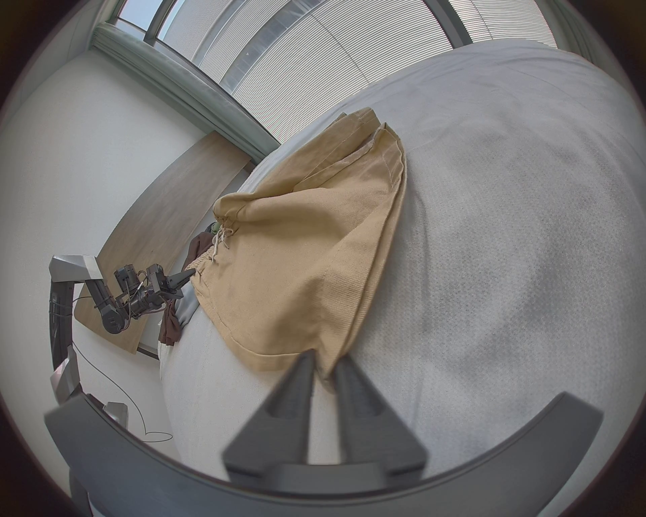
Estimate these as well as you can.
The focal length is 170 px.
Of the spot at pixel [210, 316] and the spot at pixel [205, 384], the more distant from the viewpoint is the spot at pixel [210, 316].
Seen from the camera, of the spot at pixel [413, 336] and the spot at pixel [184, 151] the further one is the spot at pixel [184, 151].
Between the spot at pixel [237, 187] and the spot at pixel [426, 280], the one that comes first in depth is the spot at pixel [426, 280].
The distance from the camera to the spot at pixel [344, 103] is 54.1 centimeters.
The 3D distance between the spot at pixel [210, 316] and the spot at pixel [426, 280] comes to 27.2 centimeters.
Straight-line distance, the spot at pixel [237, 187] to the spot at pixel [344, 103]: 94.9 centimeters.
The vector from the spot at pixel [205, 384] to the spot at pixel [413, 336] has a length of 24.9 centimeters.
